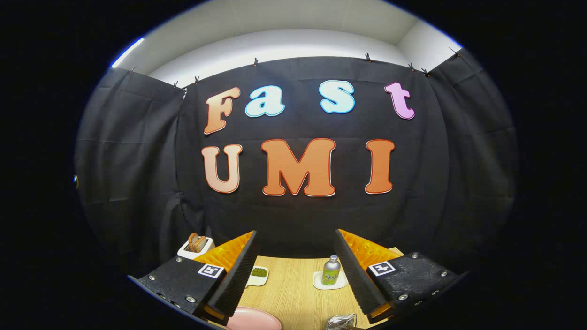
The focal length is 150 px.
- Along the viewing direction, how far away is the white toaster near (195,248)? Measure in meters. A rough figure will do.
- 0.44 meters.
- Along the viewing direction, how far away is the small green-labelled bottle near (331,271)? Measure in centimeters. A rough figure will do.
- 39 centimeters from the camera.
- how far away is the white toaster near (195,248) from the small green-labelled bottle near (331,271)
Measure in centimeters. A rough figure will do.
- Around 53 centimeters.
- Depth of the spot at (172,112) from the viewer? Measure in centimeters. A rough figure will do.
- Roughly 82 centimeters.
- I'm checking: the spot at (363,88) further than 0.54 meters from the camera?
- Yes.
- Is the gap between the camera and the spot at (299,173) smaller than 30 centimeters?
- No.
